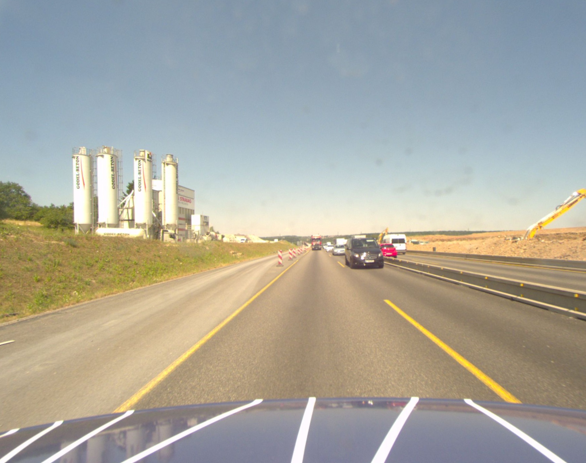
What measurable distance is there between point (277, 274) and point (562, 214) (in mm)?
41613

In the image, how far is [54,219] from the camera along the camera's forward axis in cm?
6757

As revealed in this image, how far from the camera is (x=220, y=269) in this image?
22.4 m

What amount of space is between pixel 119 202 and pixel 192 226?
24649 millimetres

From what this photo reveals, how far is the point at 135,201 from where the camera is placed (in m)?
66.0

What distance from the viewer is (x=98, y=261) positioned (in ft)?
55.3

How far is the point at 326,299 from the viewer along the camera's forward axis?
8915 mm

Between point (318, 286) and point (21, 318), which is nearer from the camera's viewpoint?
point (21, 318)

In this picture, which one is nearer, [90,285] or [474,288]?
[474,288]

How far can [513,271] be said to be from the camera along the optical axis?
47.3 feet

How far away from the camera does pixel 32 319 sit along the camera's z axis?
834cm

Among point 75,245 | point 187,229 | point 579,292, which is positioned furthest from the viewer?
point 187,229

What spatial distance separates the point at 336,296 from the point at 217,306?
360 centimetres

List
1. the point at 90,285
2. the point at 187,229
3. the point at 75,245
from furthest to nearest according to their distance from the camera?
the point at 187,229 > the point at 75,245 > the point at 90,285

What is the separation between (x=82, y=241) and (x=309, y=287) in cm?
1487

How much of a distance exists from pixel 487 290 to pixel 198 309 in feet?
26.4

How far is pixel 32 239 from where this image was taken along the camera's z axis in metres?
15.9

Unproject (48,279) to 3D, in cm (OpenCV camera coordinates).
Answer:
(-977, 198, 1281)

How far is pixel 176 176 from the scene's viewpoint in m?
61.0

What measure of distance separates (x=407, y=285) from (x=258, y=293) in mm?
5468

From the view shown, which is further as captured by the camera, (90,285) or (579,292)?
(90,285)

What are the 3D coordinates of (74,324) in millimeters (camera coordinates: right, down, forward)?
(-5038, 2179, 7287)

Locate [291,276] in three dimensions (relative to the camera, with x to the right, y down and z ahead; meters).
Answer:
(-0.03, 2.37, 15.84)
